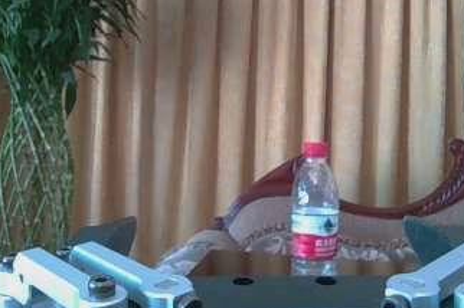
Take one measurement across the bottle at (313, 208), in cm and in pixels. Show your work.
True size ≈ 5.7 cm
Edges: (293, 208), (337, 208)
Size in pixels = 337 − 293 = 44 px
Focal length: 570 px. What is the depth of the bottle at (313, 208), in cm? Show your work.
Depth = focal length × true size ÷ size in pixels = 570 × 5.7 ÷ 44 = 73.8 cm
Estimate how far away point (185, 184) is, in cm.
277.2
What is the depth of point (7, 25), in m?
2.056
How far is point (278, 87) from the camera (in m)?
2.687
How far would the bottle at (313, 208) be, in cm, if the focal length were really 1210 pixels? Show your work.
Depth = focal length × true size ÷ size in pixels = 1210 × 5.7 ÷ 44 = 156.8 cm
